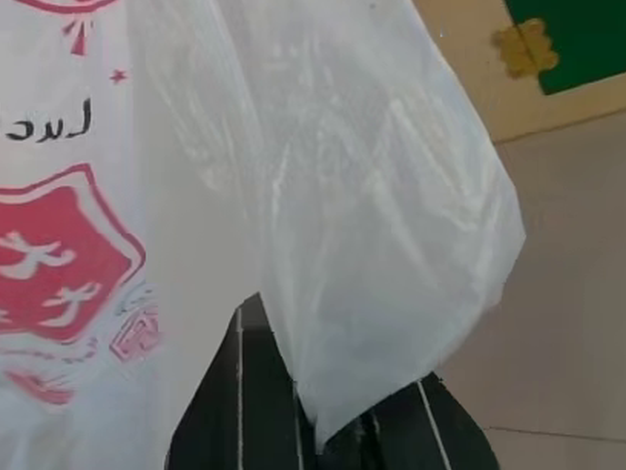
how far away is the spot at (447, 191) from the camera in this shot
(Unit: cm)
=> 7.0 cm
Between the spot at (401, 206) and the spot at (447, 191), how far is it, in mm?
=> 5 mm
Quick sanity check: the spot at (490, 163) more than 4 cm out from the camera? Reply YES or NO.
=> YES
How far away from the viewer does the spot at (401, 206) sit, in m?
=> 0.069 m
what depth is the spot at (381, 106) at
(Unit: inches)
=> 2.9 in
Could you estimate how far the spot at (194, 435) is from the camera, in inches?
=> 2.4 in
